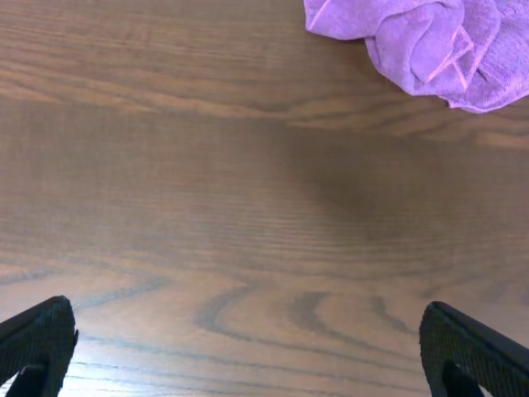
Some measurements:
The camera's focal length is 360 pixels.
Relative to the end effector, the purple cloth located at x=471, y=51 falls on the right.
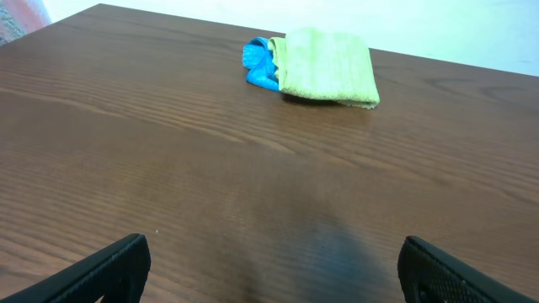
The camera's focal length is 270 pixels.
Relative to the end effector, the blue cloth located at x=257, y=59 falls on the left.
